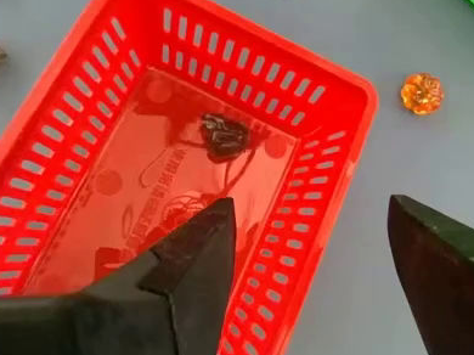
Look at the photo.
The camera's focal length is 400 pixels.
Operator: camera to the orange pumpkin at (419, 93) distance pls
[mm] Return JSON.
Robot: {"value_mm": 222}
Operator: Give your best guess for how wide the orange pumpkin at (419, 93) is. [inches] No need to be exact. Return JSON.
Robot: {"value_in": 1}
